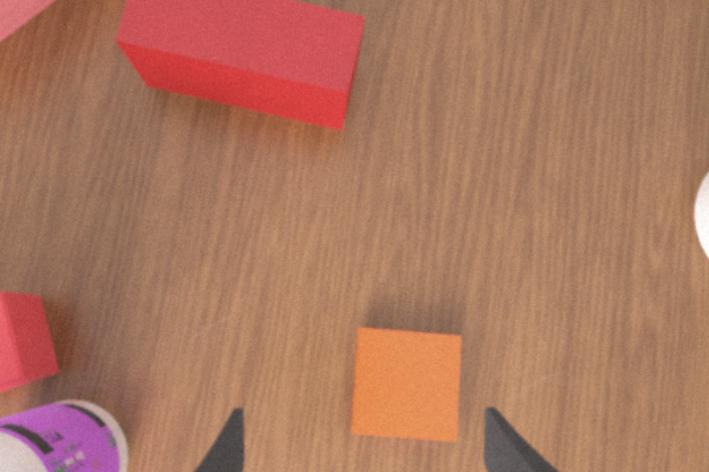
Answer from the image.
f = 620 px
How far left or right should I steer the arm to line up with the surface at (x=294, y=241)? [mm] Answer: Left: 29 mm.
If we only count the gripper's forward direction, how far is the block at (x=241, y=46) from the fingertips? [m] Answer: 0.166 m.
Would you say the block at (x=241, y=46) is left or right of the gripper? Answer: Left.
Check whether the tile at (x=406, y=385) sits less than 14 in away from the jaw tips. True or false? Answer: True.
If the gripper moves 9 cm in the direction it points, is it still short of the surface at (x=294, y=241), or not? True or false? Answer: True.
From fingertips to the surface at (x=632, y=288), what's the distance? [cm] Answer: 25.9 cm.
